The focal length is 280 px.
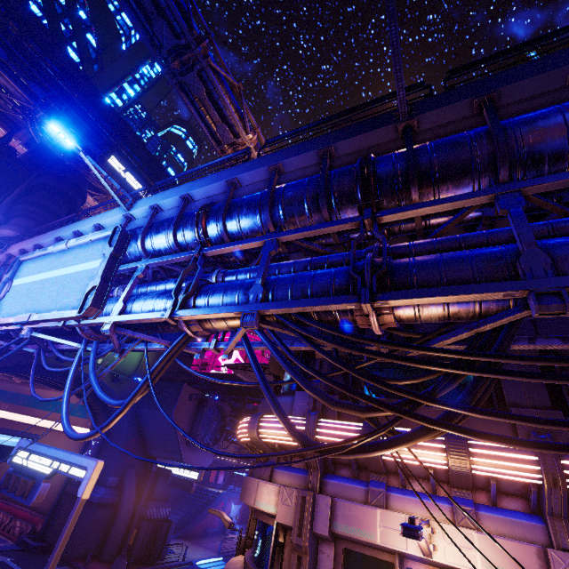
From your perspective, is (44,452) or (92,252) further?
(44,452)

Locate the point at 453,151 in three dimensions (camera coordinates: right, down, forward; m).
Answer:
(3.45, -2.70, 5.79)

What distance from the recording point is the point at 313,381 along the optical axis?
873 centimetres

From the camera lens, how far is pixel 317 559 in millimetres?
6918

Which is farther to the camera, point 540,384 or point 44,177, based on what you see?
point 44,177

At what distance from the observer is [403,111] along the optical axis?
6484 mm

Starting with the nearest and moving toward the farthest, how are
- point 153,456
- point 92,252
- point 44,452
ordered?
point 92,252, point 44,452, point 153,456

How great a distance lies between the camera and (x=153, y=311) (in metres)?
8.42

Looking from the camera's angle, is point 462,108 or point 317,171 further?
point 317,171

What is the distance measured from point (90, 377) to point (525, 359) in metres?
11.2

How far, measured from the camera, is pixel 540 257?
14.2 ft

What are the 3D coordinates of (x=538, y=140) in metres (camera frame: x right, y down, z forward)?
(4.61, -2.62, 5.16)

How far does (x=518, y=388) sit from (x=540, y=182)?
510 centimetres

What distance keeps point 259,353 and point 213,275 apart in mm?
55345

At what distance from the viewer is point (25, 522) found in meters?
24.1

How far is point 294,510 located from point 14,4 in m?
54.9

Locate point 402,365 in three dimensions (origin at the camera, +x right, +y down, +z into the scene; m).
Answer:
(3.70, 2.56, 8.94)

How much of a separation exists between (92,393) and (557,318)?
32.6 meters

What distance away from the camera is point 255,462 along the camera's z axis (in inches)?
406

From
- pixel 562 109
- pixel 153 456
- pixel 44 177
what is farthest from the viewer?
pixel 153 456

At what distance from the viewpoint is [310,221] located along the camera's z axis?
24.0ft

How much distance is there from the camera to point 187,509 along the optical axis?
37406mm

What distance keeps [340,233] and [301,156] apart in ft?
7.78
